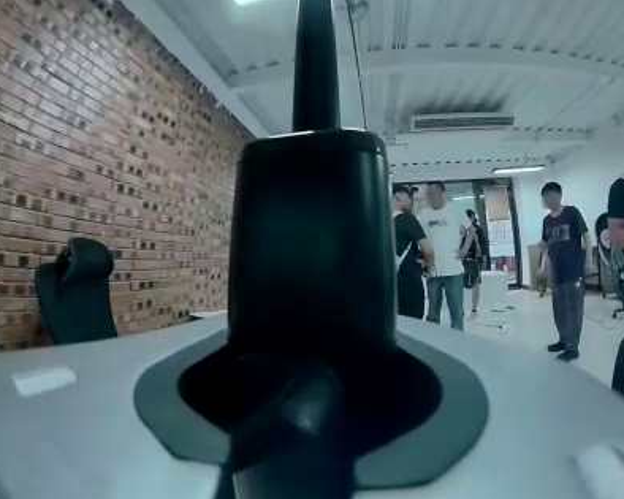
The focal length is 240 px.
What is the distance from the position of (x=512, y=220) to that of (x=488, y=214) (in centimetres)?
59.1

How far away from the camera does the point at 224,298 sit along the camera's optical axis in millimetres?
2005

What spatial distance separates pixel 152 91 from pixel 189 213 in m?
0.83

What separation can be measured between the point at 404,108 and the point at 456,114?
62.6cm

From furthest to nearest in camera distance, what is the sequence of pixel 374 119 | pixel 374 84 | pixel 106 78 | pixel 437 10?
1. pixel 374 119
2. pixel 374 84
3. pixel 437 10
4. pixel 106 78

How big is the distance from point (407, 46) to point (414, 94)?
2.272 ft

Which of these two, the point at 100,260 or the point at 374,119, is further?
the point at 374,119

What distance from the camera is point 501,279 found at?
3.41 m

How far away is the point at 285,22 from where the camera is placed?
1264mm

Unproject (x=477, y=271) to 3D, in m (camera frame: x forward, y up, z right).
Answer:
(3.192, -0.423, 2.458)

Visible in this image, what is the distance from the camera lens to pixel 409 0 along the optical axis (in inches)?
39.85

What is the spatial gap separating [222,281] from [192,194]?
779mm

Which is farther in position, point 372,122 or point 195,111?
point 372,122

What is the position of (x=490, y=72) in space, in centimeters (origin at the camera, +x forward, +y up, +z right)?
(158.7, 166.3, 180.1)

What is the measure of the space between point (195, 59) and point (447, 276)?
291.0 centimetres

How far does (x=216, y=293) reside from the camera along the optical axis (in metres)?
1.90

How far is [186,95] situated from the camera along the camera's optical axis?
1.32 meters

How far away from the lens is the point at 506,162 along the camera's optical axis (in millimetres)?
3601

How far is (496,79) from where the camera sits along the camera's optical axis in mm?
1676

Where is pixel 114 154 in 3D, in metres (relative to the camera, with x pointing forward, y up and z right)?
(0.937, 0.430, -1.008)

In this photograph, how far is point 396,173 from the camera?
13.417 feet

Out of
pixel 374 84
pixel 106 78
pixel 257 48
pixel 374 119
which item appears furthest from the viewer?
pixel 374 119

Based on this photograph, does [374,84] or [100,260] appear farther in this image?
[374,84]
